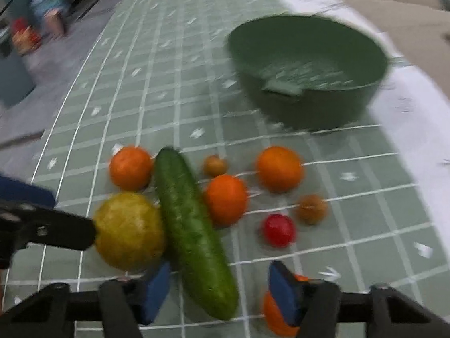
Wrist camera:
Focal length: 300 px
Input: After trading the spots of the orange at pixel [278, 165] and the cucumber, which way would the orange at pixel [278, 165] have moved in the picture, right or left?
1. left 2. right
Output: 1.
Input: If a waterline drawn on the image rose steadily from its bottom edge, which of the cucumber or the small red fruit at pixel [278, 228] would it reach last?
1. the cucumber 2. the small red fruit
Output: 2.
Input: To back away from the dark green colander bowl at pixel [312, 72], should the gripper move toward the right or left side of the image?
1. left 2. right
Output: 1.
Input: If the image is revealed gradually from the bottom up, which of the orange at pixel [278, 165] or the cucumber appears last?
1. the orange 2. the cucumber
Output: 1.
